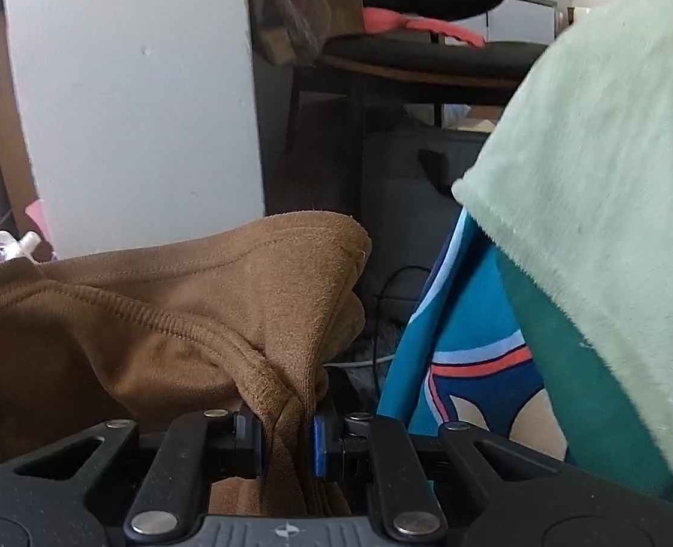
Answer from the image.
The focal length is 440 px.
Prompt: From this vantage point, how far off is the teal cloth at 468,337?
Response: Its depth is about 23.0 centimeters.

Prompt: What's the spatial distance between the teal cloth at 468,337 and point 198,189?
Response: Around 29.4 centimeters.

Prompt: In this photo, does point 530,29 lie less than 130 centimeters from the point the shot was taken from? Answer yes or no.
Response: no

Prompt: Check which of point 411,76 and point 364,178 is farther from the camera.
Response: Point 364,178.

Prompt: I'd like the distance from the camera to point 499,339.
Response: Point 499,339 sits about 20.3 centimeters away.

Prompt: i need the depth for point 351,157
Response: About 56.3 centimeters.

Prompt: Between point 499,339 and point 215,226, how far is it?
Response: Roughly 31.2 centimeters in a straight line.

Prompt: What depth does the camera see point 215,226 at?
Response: Maybe 42.9 centimeters.

